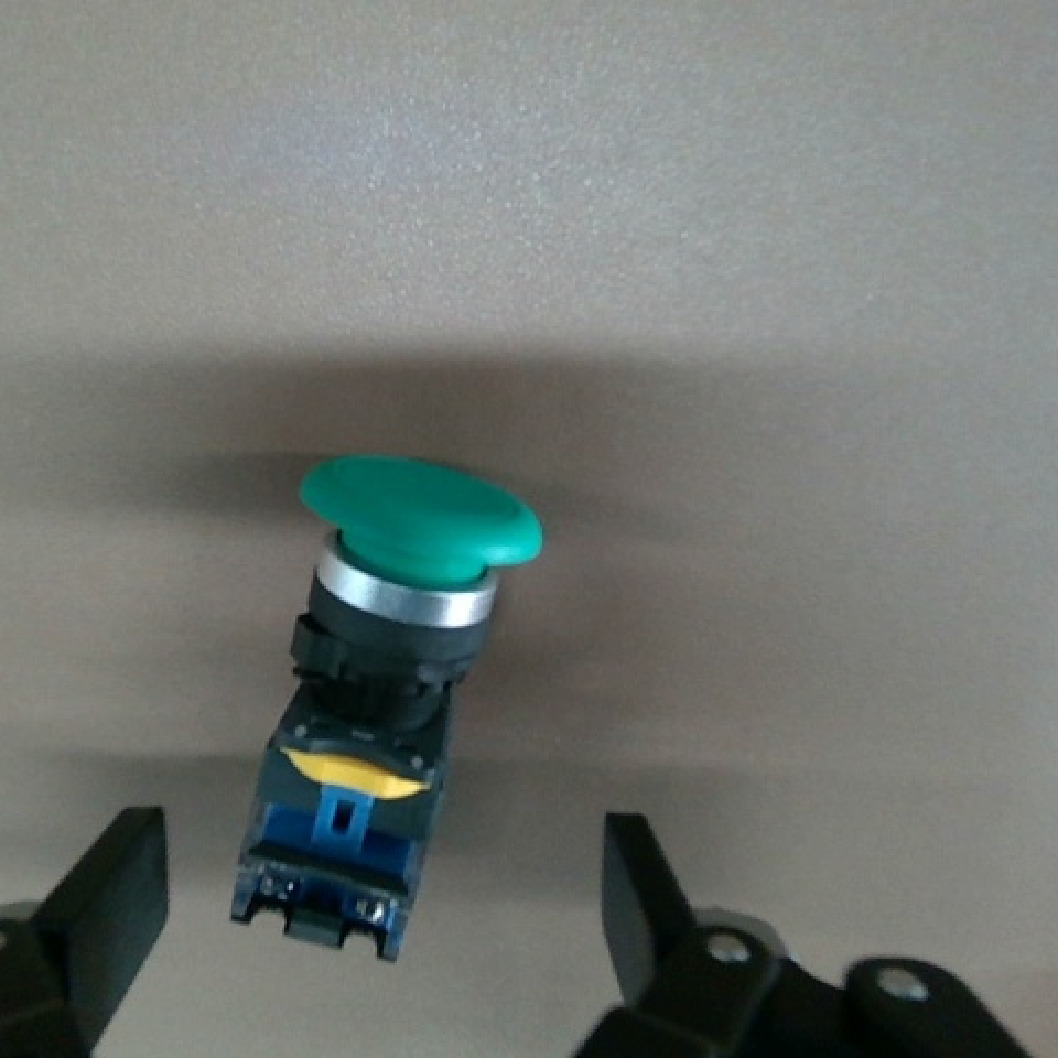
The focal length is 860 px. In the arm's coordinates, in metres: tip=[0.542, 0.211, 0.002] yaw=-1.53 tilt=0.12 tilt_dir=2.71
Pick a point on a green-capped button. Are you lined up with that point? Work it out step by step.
Green-capped button: at (389, 664)
Where the gripper would land: (392, 842)
Gap right in the picture: about 0.003 m
Gap up in the picture: about 0.045 m
Picture right, in the arm's axes = (cos(yaw), sin(yaw)) = (cos(-1.53), sin(-1.53)) = (0.041, -0.999)
Picture up, in the arm's axes = (-sin(yaw), cos(yaw)) = (0.999, 0.041)
Move = gap right * picture right + gap up * picture up = 0.003 * (0.041, -0.999) + 0.045 * (0.999, 0.041) = (0.045, -0.001) m
Target = tip + move = (0.542, 0.211) + (0.045, -0.001) = (0.587, 0.210) m
Length of the move = sqrt(0.045^2 + (-0.001)^2) = 0.045 m
Lined up (within 0.02 m)? 0.045 >= 0.02, so no
